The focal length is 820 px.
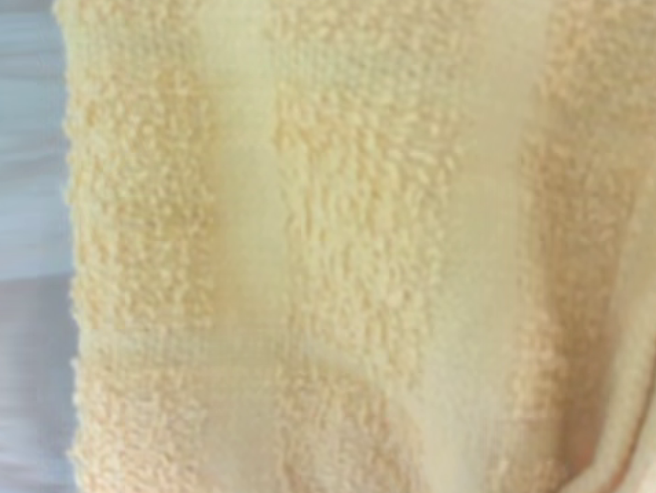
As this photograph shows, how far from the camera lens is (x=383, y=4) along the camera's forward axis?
0.145m

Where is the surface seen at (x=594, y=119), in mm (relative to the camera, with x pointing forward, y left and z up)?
(152, -49, 23)

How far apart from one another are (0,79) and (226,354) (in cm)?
7.1

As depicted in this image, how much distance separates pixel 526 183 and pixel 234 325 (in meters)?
0.061

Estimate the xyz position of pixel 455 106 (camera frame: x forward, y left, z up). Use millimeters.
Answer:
(148, -23, 25)

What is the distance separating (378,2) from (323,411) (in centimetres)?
7.7

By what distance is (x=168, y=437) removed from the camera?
15.9cm

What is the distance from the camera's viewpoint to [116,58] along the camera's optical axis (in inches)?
5.84

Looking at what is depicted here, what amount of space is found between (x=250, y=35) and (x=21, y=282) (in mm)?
69

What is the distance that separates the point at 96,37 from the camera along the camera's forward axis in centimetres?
14.8

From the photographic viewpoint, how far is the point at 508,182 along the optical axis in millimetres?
152

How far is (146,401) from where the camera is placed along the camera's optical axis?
15.7cm

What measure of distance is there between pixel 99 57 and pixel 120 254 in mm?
36

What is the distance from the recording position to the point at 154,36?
0.147 m

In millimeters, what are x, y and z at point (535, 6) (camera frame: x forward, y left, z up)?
(147, -37, 43)

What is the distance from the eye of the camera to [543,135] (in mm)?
152

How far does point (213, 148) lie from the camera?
0.151 metres
